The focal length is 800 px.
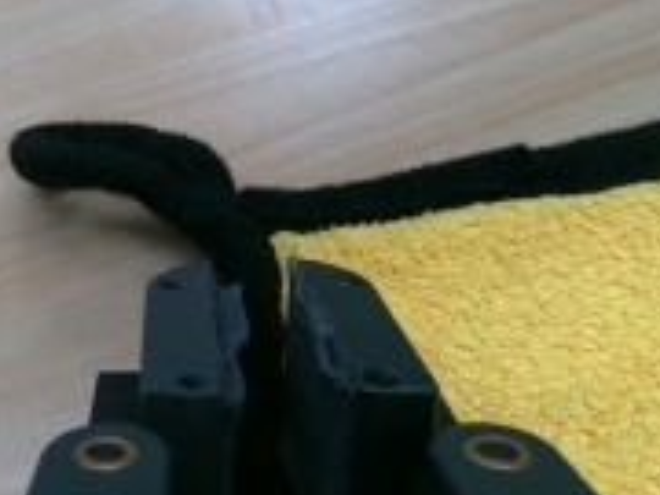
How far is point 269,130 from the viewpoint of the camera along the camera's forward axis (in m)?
0.140

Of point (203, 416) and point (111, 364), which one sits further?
point (111, 364)

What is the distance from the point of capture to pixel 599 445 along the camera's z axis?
110mm

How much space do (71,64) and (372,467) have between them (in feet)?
0.351

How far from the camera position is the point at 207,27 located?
153 mm

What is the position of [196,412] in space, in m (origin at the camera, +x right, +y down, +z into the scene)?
(-0.013, 0.016, 0.074)

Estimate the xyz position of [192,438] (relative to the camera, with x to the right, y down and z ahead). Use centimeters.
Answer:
(-1.3, 1.8, 7.4)

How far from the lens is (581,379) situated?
0.115 m

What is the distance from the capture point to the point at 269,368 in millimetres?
99

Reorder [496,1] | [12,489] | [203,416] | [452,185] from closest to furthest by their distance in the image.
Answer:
1. [203,416]
2. [12,489]
3. [452,185]
4. [496,1]

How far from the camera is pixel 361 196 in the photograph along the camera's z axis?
13.1 cm

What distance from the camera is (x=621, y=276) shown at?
12.3 centimetres

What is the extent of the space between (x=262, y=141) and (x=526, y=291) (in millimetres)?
49

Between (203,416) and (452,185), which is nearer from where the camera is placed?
(203,416)

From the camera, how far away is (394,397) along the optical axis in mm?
76

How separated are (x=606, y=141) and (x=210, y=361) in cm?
8.3

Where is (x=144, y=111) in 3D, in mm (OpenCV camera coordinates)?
(-34, -25, 143)

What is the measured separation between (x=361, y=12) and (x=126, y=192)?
0.057 meters

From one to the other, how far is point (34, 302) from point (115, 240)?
1.7cm

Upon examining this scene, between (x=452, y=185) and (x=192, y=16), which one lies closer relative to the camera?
(x=452, y=185)

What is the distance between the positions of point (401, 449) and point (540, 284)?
2.09 inches

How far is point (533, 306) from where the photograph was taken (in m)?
0.121

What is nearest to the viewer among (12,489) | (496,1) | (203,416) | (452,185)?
(203,416)
